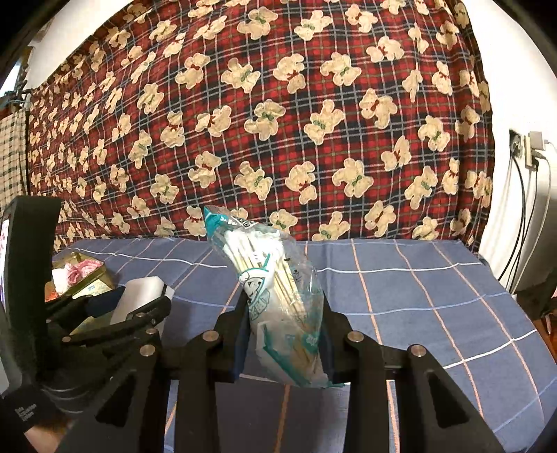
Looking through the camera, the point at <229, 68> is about 11.4in away.
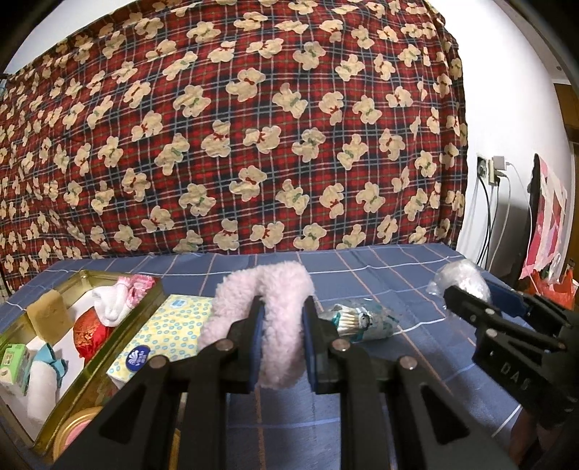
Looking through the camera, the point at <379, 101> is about 15.8in away.
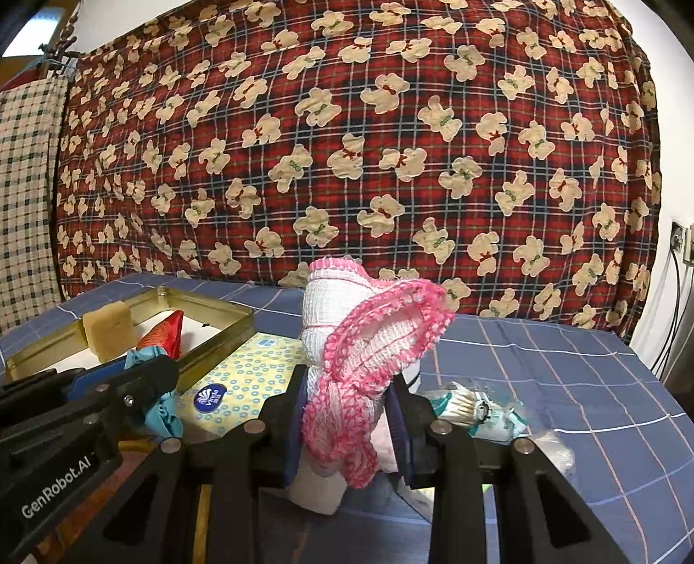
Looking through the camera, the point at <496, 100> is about 14.0in away.
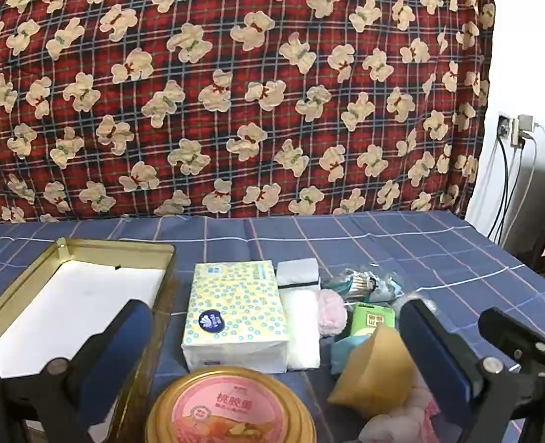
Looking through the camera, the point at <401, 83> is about 22.0in away.
